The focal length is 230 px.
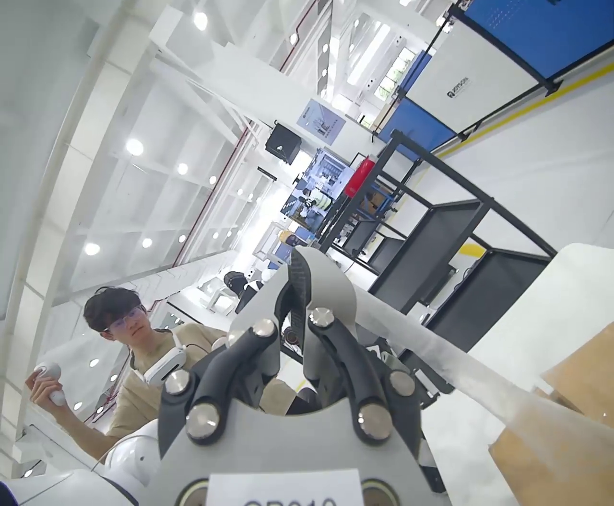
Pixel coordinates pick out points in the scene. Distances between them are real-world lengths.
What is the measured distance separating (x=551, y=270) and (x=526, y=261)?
40.7cm

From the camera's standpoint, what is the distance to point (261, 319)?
0.09m

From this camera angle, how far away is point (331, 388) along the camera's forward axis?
0.260 feet

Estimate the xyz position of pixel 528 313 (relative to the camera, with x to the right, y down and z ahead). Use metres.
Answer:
(0.549, 0.141, 0.520)

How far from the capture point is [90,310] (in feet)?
2.47

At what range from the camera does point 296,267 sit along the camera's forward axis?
11.1 centimetres

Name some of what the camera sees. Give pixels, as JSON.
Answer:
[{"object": "clear tape strip", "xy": [431, 348]}]

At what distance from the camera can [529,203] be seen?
1.41 metres

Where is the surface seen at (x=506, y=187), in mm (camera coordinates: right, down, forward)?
(1599, -517, 1675)

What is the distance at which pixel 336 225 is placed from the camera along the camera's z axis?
0.70 metres

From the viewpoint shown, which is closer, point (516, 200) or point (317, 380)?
point (317, 380)

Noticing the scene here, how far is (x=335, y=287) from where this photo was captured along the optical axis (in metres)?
0.10

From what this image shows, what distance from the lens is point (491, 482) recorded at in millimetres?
385

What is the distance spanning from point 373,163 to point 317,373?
0.75m

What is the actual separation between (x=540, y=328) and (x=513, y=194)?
1612mm

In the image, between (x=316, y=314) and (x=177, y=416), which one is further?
(x=316, y=314)

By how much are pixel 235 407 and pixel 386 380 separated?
45mm

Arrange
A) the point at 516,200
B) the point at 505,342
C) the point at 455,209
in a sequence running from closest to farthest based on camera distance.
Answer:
the point at 505,342 < the point at 455,209 < the point at 516,200
